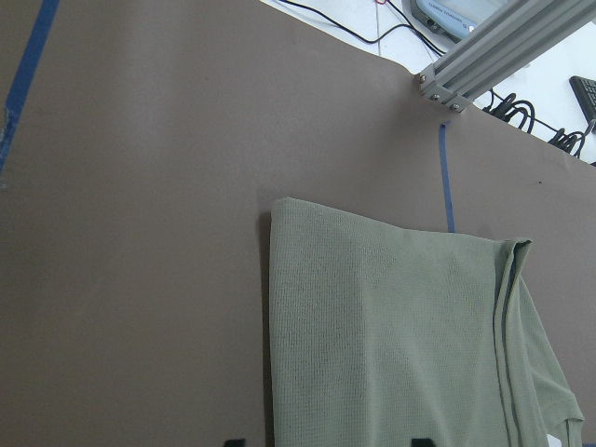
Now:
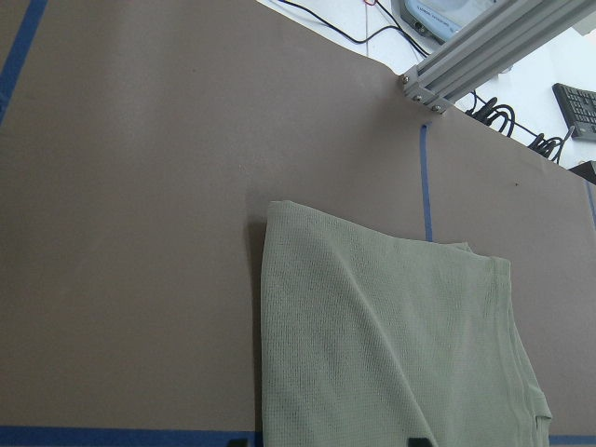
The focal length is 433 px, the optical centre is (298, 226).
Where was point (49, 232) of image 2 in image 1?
[64, 250]
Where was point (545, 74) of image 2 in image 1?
[561, 68]
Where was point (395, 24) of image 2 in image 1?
[406, 22]
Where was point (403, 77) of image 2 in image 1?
[420, 76]
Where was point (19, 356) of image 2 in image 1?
[36, 379]
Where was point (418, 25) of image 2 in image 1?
[430, 22]
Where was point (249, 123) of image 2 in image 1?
[263, 129]
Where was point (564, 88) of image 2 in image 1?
[582, 80]
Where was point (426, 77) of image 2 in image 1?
[443, 76]
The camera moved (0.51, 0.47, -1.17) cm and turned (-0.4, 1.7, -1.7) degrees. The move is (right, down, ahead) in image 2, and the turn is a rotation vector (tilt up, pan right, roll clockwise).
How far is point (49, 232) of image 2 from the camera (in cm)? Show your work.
Same point in image 1: (64, 250)
Lens distortion: small
Without the rotation = (64, 250) rotated by (0.4, -1.7, 1.7) degrees = (47, 240)
Parallax in y = 240 - 232 = 8 px, too small to triangulate
Estimated depth ≈ 27.3 cm
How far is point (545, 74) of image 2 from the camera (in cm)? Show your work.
Same point in image 1: (561, 68)
Lens distortion: small
Without the rotation = (561, 68) rotated by (0.4, -1.7, 1.7) degrees = (549, 75)
Parallax in x = 549 - 545 = 4 px, too small to triangulate
Estimated depth ≈ 106.4 cm
